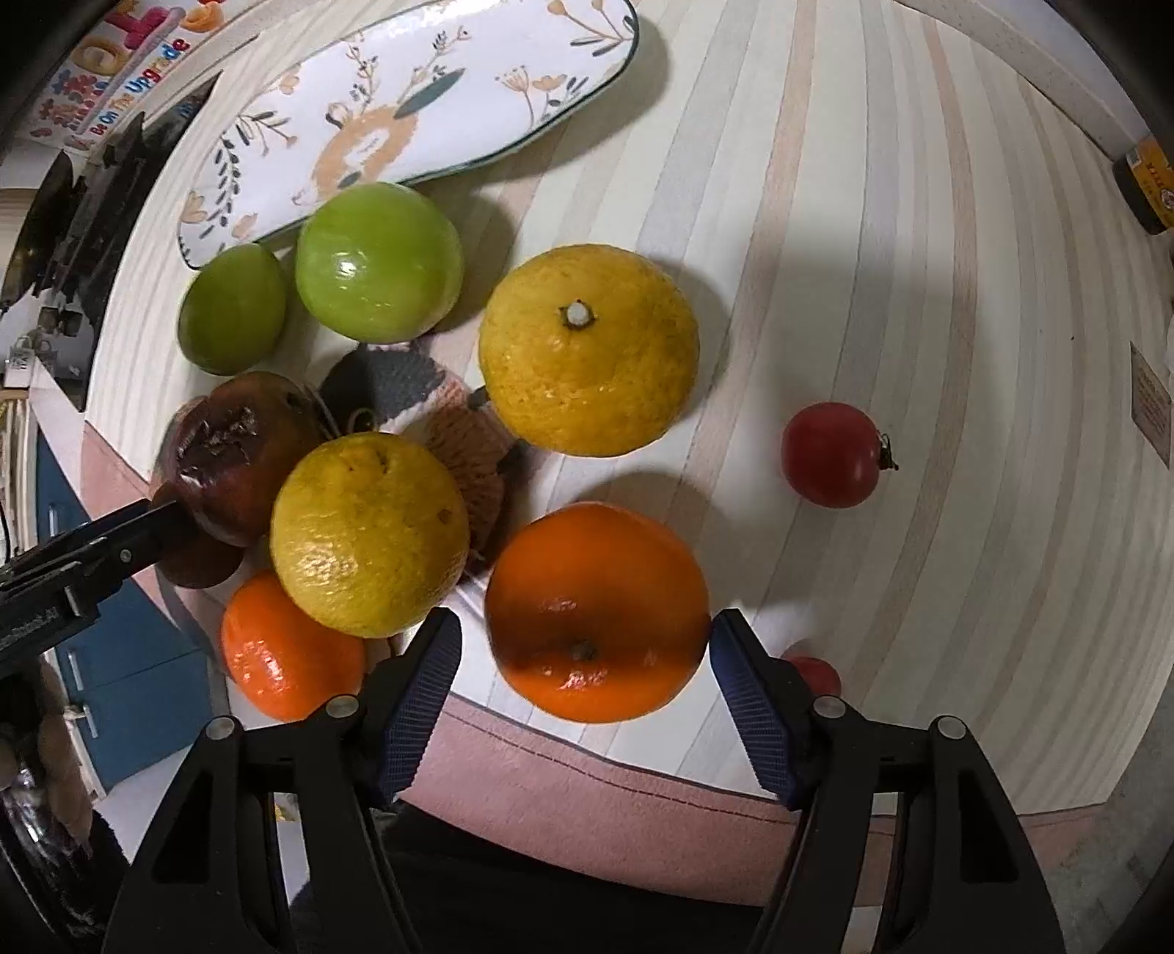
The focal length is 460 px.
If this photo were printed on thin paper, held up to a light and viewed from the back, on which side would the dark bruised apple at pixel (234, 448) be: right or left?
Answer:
right
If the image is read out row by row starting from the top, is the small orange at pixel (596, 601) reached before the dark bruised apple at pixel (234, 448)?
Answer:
no
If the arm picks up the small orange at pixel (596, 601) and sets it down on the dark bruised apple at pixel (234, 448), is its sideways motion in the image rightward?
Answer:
no
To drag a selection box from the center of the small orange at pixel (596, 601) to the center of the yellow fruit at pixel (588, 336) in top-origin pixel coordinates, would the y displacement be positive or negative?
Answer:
negative
